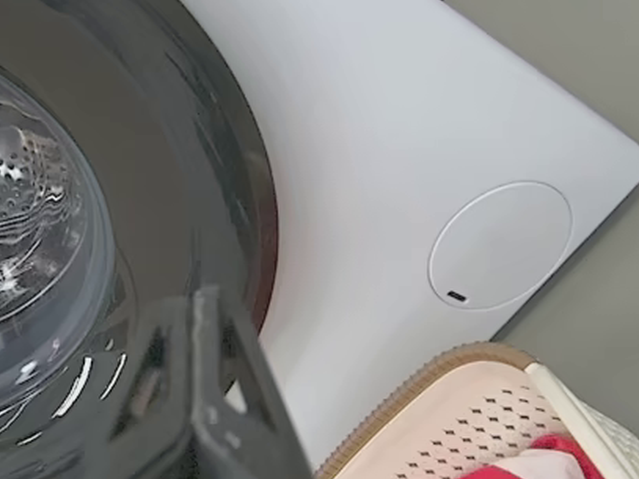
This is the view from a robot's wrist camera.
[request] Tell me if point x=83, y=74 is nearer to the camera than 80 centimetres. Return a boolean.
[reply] True
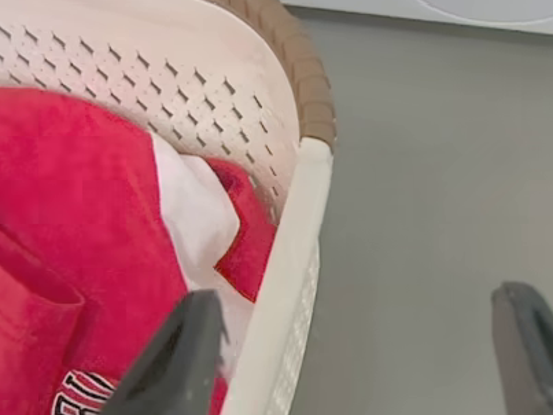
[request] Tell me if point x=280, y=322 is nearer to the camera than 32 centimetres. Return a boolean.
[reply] True
